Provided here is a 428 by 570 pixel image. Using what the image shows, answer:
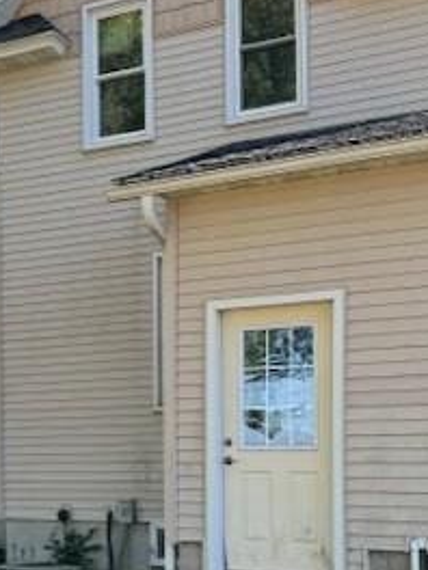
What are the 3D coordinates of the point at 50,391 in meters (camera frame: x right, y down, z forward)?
(-1.62, 1.06, 9.76)

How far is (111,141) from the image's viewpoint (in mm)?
9868

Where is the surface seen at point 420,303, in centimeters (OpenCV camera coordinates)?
(144, 15, 726)

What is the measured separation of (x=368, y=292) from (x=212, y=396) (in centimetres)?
140

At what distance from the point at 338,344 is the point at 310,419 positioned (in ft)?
2.04

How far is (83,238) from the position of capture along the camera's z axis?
32.4 feet

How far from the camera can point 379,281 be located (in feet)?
24.3

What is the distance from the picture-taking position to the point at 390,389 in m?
7.25

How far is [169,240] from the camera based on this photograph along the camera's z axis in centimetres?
805

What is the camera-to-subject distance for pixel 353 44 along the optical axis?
9161mm

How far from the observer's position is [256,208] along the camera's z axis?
7.82 m

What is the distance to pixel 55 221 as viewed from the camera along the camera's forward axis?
10003 mm

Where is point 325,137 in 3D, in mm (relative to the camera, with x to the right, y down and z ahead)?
(809, -1078, 7776)

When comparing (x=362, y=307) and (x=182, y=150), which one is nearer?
(x=362, y=307)

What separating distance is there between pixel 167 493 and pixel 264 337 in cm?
144

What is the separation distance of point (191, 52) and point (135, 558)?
15.7 ft

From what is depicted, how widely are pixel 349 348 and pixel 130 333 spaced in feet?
9.06

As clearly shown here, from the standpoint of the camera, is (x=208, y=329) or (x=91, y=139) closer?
(x=208, y=329)

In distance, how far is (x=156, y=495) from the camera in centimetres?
907

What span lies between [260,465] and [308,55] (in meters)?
3.80
